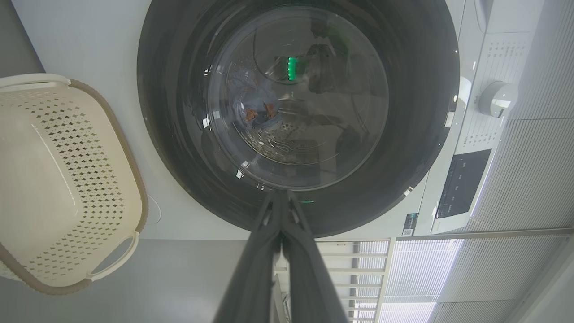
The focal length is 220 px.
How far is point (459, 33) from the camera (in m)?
0.299
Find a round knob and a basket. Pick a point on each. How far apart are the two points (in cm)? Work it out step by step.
Round knob: pixel (499, 97), depth ≈ 32.8 cm
Basket: pixel (74, 202), depth ≈ 42.7 cm
Gap across the image ≈ 79.7 cm
Depth gap = 42.7 - 32.8 = 9.9 cm
Distance = √(gap across the image² + depth gap²) = √(79.7² + 9.9²) = 80.3 cm
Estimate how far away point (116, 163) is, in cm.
41.7
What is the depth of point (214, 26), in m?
0.302
